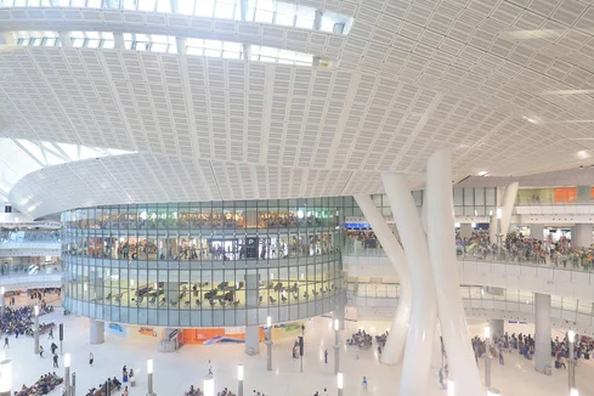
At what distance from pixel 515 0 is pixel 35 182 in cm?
2845

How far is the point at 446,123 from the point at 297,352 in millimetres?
18586

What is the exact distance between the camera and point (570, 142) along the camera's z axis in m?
17.0

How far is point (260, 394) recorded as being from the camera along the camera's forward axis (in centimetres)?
2055

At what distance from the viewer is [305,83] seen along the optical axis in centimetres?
1243

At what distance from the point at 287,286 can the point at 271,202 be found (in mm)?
5797

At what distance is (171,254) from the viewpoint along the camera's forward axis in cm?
2801

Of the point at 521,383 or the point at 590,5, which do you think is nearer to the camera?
the point at 590,5

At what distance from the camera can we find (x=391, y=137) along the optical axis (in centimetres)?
1616

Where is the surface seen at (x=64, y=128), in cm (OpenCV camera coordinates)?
(-825, -248, 1496)

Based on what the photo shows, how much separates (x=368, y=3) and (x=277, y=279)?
22.2m

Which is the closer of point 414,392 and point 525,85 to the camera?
point 525,85

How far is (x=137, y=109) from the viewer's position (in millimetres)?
13529

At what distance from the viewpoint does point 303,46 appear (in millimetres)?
10570

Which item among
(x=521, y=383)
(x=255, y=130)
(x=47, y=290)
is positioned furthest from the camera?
(x=47, y=290)

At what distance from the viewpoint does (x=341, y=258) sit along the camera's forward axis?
32.7 metres

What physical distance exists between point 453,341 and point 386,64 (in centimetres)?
1151

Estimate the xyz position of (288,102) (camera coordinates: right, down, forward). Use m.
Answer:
(-0.28, -2.92, 13.31)

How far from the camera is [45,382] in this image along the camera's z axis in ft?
69.0

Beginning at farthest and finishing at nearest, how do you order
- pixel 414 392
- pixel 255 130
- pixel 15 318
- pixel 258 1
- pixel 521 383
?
pixel 15 318
pixel 521 383
pixel 414 392
pixel 255 130
pixel 258 1

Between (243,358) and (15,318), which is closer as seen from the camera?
(243,358)

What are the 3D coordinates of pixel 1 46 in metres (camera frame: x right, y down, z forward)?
(-7.71, -3.95, 10.98)

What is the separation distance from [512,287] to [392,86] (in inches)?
610
